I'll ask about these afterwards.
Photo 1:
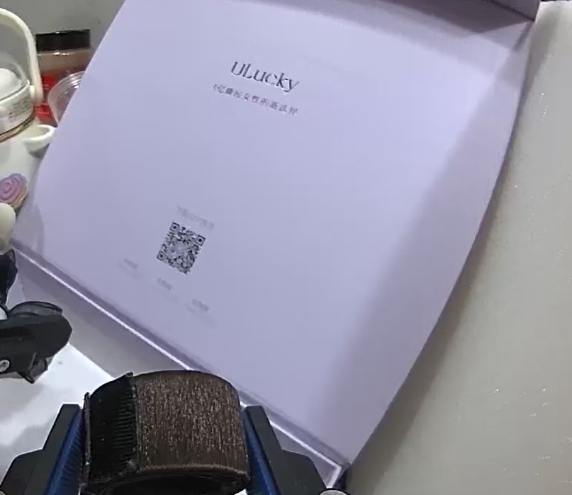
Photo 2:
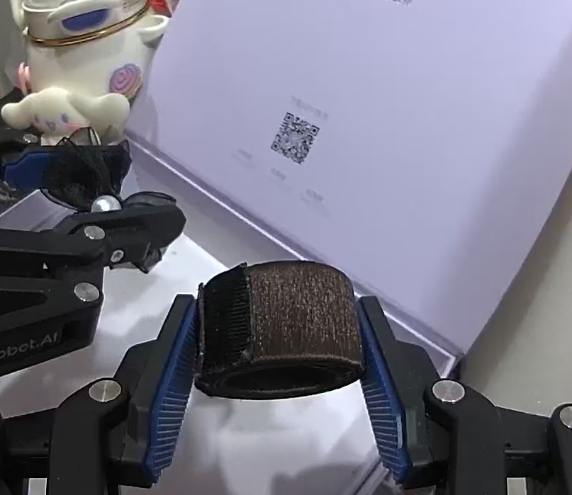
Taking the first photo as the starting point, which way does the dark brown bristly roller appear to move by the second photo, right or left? Right
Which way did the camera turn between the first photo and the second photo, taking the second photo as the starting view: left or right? Right
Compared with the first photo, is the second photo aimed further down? Yes
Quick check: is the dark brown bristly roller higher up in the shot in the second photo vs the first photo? Yes
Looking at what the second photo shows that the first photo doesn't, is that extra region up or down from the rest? Down
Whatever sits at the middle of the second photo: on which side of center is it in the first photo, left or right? Left
